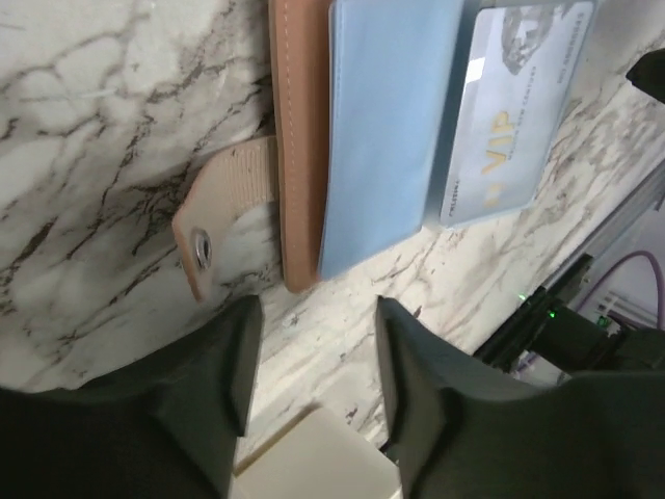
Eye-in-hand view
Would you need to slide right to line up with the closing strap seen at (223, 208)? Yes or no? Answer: No.
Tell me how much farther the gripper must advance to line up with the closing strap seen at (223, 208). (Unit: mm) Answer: 7 millimetres.
